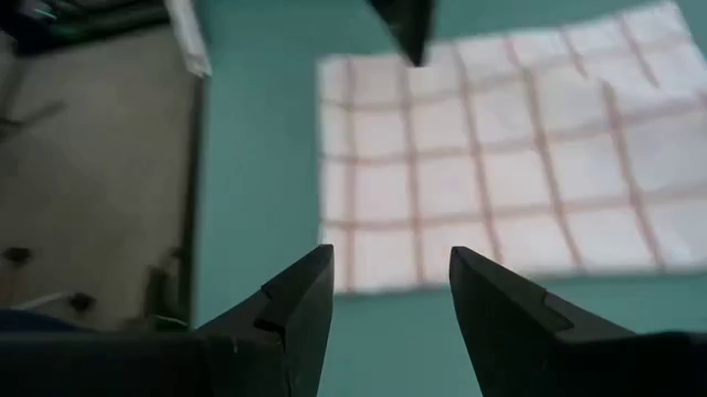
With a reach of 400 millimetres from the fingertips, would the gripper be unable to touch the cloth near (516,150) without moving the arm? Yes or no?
No.
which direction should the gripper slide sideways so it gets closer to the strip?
Right.
